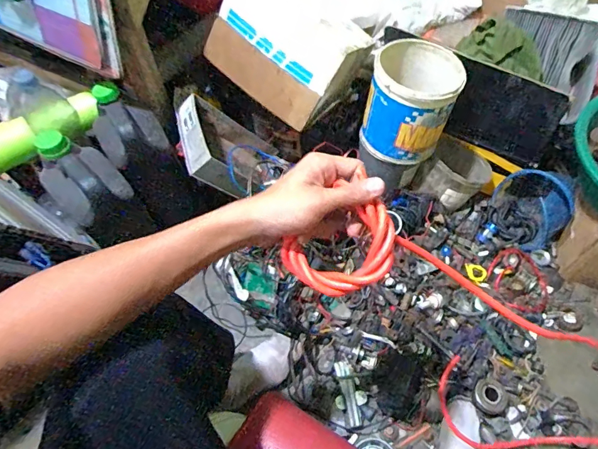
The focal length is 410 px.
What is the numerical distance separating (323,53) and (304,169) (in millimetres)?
497

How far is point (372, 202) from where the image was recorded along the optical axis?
362mm

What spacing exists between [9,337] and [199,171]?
532mm

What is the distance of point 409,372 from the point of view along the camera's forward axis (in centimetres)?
79.8

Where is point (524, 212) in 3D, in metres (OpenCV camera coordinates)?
(0.561, -0.029, 0.973)

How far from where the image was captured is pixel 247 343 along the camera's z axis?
866mm

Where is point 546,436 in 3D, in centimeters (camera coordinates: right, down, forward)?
(45.9, 39.4, 72.1)

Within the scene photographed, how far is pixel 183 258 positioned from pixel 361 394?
56.7 centimetres

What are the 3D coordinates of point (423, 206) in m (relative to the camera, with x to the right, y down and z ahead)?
(0.298, -0.043, 0.958)

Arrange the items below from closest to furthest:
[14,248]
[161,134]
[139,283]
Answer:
1. [139,283]
2. [14,248]
3. [161,134]

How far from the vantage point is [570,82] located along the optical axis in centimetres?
86.9

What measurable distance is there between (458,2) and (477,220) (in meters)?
0.552

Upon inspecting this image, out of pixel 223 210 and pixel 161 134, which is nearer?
pixel 223 210

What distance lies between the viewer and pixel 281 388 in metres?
0.775

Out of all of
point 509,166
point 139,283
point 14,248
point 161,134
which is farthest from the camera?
point 509,166

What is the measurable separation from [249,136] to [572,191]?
76.3cm

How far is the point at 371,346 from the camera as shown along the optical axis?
0.831 meters

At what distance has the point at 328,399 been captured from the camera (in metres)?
0.786

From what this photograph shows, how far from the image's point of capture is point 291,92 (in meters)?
0.831

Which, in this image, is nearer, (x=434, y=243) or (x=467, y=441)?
(x=467, y=441)

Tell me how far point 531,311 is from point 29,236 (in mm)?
978

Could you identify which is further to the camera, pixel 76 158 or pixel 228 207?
pixel 76 158

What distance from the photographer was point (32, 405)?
0.320m
